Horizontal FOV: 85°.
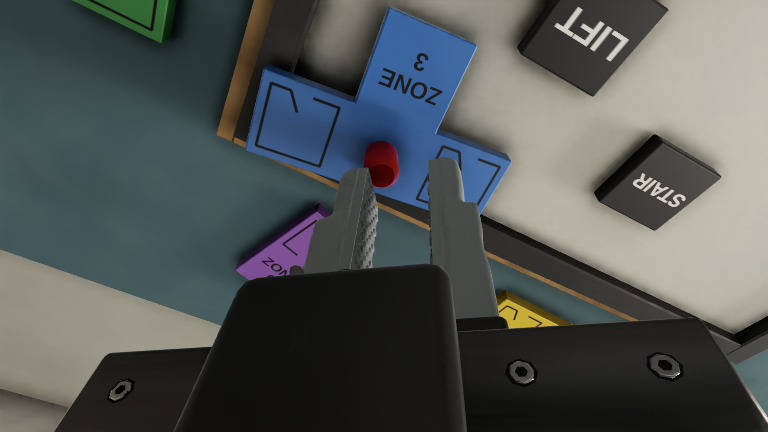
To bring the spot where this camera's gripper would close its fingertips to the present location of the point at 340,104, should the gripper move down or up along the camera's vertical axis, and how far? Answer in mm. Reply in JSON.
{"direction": "up", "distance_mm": 32}

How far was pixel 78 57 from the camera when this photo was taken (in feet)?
0.597

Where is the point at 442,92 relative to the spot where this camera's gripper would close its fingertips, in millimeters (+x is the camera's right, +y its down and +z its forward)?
(16, -36, 4)

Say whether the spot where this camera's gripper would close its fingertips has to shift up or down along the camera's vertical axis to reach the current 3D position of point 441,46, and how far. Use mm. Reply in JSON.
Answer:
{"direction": "up", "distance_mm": 50}

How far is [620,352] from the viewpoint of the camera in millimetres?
66

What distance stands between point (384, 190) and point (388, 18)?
69mm

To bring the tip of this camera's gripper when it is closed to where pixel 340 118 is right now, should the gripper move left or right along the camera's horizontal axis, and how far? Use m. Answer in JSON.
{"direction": "left", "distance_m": 0.024}

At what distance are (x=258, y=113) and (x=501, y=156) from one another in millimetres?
102

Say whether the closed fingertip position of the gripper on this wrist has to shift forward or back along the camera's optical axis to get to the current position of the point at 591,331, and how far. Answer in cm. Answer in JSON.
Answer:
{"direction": "back", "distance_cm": 8.9}

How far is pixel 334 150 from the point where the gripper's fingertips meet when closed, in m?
0.035

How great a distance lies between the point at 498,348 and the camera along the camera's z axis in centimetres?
7.0

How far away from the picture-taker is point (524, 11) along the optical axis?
15.2cm

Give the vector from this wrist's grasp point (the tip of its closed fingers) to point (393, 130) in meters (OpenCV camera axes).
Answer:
(-0.003, -0.023, 0.012)

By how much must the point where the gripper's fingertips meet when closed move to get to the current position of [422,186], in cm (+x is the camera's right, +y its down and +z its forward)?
(1.0, -0.1, 2.6)

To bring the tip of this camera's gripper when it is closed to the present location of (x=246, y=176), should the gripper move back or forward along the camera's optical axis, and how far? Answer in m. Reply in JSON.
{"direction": "forward", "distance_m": 0.056}

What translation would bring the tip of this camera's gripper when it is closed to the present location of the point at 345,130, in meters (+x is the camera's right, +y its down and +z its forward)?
(-0.022, -0.023, 0.011)

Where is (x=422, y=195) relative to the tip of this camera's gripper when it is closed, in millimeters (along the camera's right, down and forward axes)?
(10, 2, 28)

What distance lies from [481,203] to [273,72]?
10.3 cm

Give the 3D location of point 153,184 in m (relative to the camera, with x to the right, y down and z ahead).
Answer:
(-0.122, -0.017, 0.222)

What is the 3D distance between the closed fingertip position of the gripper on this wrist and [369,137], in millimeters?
27
